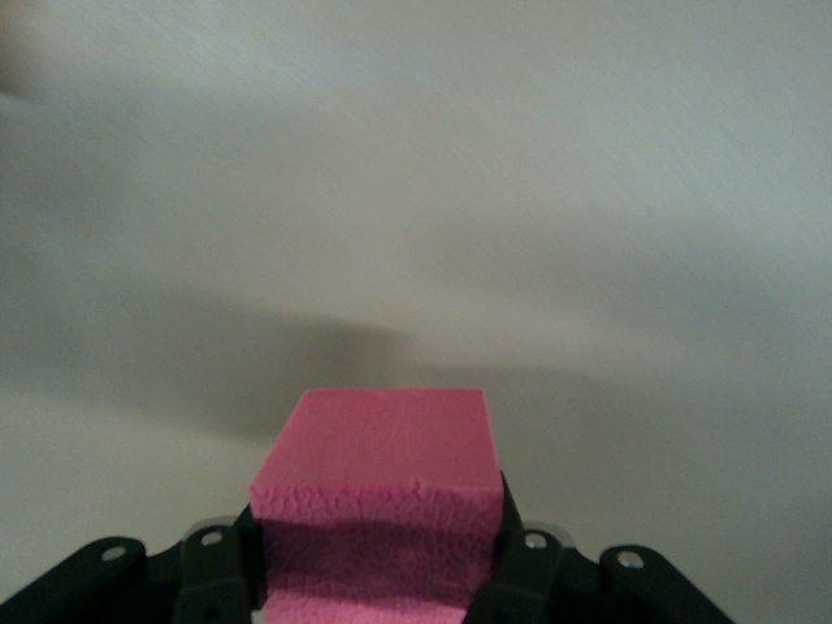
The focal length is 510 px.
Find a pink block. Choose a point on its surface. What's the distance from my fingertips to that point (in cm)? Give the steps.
Where the fingertips would meet: at (388, 508), depth ≈ 16.4 cm
Pink block: at (377, 488), depth ≈ 11.5 cm
Forward = object depth - fingertip depth = 11.5 - 16.4 = -4.9 cm
Right of the fingertips ≈ 0.1 cm
Down from the fingertips ≈ -2.3 cm
Total distance = √(forward² + right² + down²) = √((-4.9)² + 0.1² + (-2.3)²) = 5.4 cm
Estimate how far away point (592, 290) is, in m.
0.219
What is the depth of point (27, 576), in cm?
28.1
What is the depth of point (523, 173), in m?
0.204
